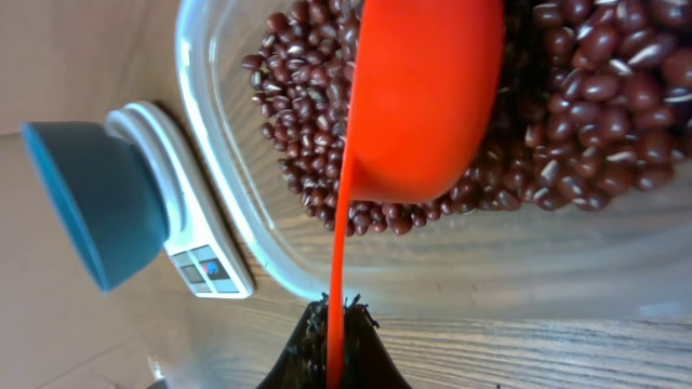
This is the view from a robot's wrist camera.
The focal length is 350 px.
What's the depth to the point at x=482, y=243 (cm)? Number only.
15.6

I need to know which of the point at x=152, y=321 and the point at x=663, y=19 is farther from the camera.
point at x=152, y=321

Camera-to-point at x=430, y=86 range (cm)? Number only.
8.3

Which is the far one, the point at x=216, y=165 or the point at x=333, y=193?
point at x=216, y=165

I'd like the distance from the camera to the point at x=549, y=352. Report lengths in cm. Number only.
15.1

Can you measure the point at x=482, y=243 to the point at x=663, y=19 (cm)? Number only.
10.6

